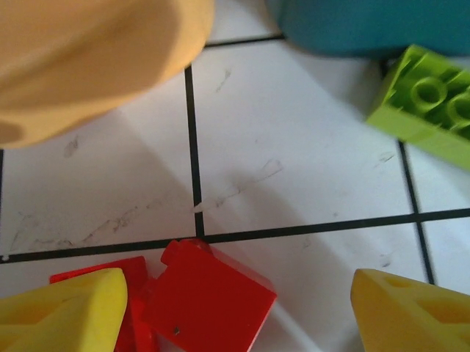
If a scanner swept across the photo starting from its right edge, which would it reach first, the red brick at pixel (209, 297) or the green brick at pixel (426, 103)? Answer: the green brick
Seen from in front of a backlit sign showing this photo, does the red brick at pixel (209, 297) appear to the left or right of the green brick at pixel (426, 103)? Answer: left
